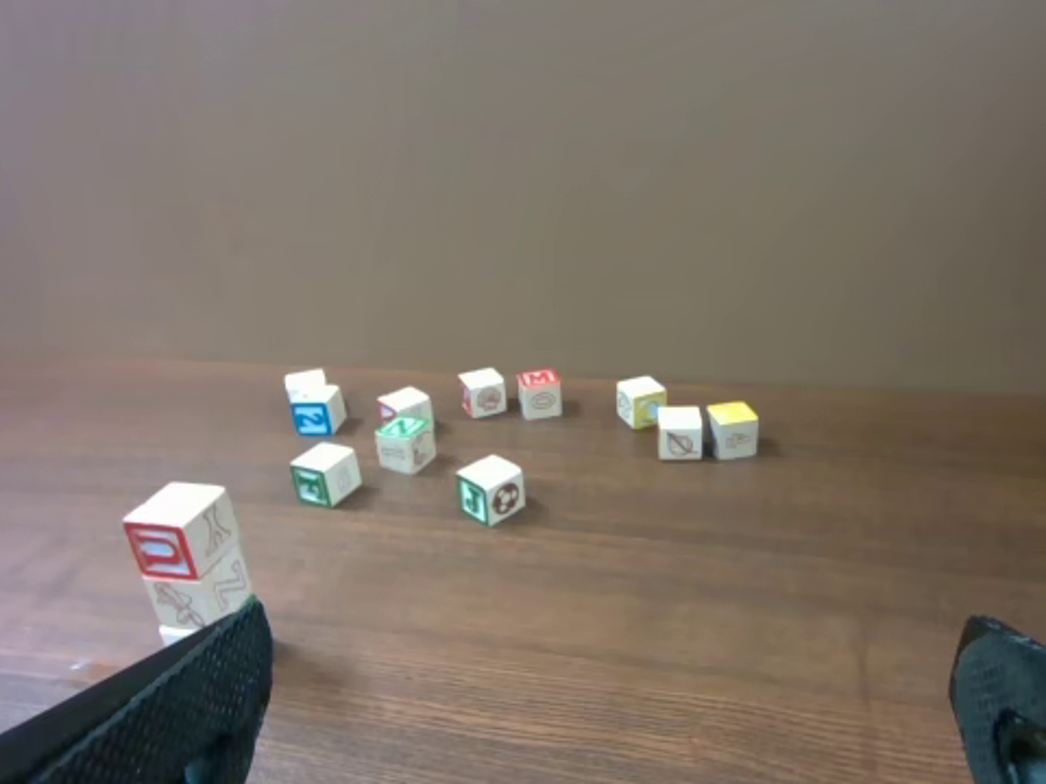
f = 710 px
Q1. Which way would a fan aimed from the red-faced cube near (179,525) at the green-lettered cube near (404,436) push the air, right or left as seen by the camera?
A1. right

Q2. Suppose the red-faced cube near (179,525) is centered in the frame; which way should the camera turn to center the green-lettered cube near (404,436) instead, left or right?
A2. right

